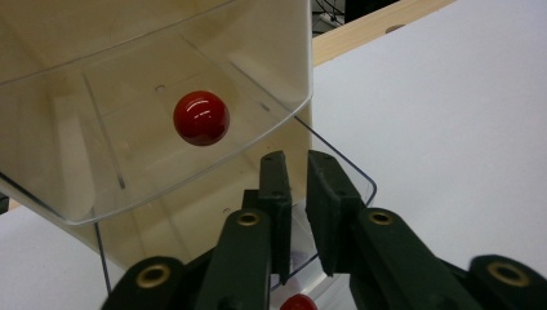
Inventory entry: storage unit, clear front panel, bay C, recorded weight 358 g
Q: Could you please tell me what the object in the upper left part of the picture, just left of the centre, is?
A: It is a shiny, round red object that looks like a ball.
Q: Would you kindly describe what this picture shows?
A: A dark two-fingered gripper reaches toward a beige and clear plastic unit holding a glossy red round object, with another red object partly visible at the bottom and a white surface on the right.
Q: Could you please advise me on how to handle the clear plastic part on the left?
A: Gently, without bending or scratching it.
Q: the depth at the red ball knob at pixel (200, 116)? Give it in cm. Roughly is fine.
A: 9 centimeters
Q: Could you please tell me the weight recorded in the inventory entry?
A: 358 g
